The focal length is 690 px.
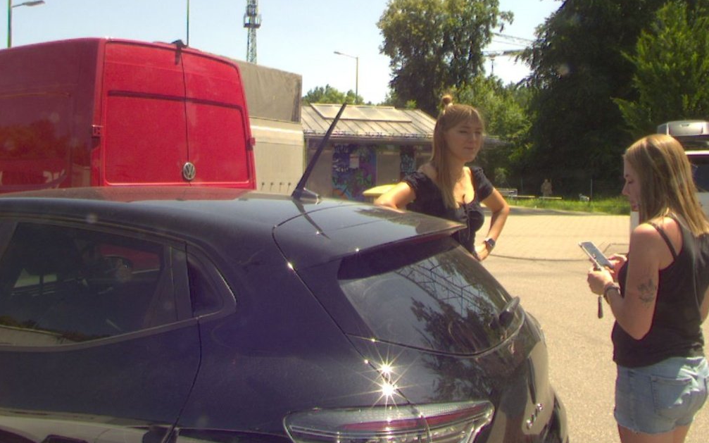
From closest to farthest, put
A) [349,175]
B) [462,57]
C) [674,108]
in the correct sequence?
[349,175] < [674,108] < [462,57]

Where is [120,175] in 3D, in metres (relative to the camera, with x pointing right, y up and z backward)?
(-1.70, 0.32, -4.90)

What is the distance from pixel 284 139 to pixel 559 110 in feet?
155

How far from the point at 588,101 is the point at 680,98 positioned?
1783cm

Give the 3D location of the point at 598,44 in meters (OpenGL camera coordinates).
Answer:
(17.18, 12.09, -49.65)

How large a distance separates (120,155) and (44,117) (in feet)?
2.27

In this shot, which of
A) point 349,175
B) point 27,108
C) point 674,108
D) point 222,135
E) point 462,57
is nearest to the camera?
point 27,108

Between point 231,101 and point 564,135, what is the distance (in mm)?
50673

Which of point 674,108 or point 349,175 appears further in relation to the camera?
point 674,108

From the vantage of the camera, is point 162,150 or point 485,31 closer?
point 162,150

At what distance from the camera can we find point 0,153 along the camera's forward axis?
5257mm

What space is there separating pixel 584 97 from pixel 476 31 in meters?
16.8

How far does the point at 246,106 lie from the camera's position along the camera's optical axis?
241 inches

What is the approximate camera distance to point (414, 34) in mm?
60953

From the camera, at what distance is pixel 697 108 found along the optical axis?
32.0 m

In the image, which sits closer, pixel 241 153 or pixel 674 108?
pixel 241 153

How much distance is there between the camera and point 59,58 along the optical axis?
500 cm

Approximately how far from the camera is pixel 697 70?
32.4 metres

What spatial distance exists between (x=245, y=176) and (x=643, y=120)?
106 ft

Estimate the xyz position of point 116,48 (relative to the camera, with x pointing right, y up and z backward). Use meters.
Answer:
(-1.76, 1.22, -4.93)

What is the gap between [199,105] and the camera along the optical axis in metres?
5.58

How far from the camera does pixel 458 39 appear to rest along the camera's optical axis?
63.0 m

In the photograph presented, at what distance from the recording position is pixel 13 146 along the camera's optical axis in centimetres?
520
